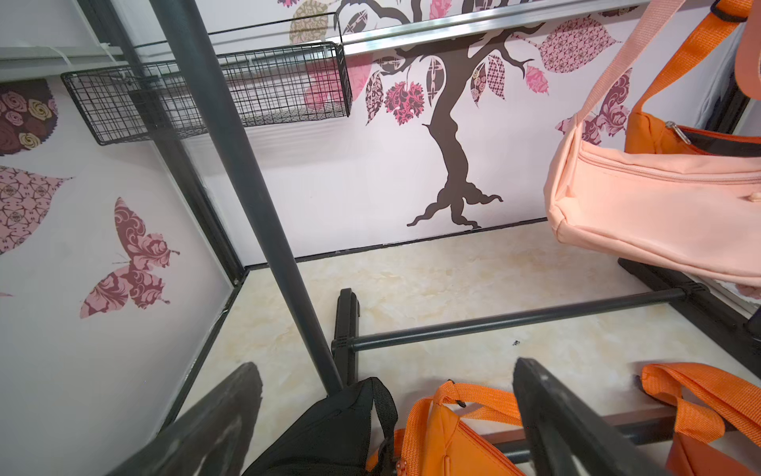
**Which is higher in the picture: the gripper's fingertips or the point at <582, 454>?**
The gripper's fingertips

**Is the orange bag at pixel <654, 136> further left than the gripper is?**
No

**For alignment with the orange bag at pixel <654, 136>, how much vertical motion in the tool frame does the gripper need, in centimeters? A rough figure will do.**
4cm up

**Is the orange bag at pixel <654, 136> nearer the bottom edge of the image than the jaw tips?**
No

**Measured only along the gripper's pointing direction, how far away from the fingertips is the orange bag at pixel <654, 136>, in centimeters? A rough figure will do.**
24cm

